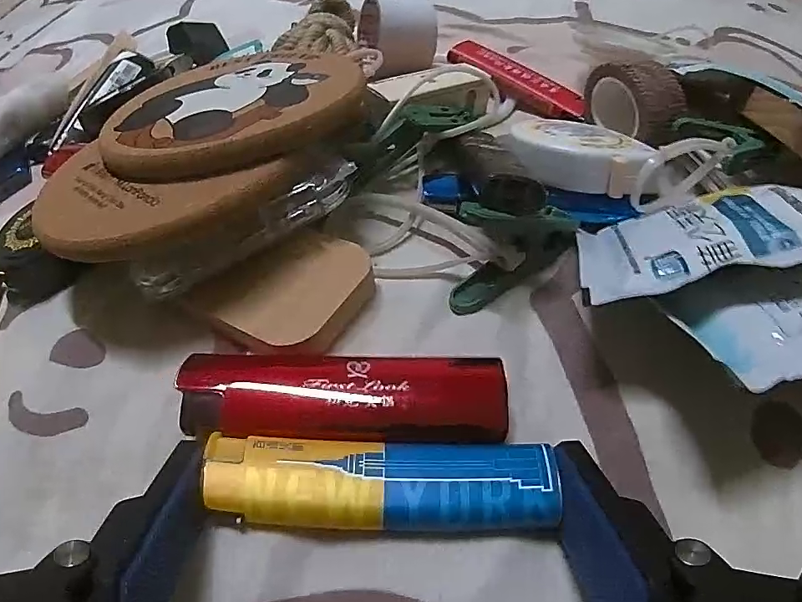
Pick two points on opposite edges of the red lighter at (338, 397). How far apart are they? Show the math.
Physical size ≈ 7.9 cm
Edge pixels: (181, 396), (508, 400)
Apparent size = √((508 − 181)² + (400 − 396)²) = 327 px
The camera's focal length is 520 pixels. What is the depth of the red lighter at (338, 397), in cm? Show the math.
Distance = focal length × physical size / apparent size = 520 × 7.9 / 327 = 12.6 cm
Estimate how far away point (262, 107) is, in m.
0.147
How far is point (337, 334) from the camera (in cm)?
13.8
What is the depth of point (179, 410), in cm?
12.7
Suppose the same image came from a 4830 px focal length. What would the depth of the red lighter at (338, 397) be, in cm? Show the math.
Distance = focal length × physical size / apparent size = 4830 × 7.9 / 327 = 116.7 cm
